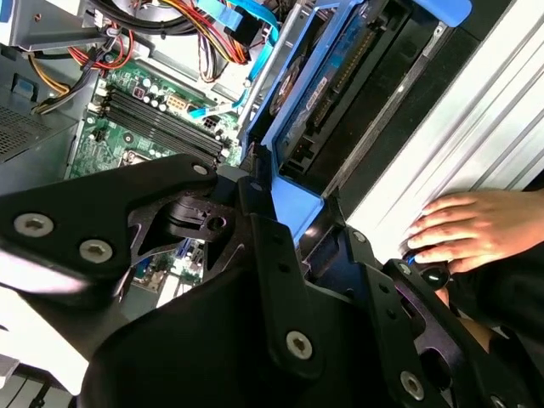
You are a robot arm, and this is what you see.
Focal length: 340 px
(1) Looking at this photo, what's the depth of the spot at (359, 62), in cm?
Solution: 13.0 cm
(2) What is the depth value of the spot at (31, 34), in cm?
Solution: 22.3 cm
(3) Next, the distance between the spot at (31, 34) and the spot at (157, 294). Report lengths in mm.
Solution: 318 mm
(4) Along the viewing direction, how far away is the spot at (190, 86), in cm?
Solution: 36.4 cm
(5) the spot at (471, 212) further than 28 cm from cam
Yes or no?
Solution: Yes
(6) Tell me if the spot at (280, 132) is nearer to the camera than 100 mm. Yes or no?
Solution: No
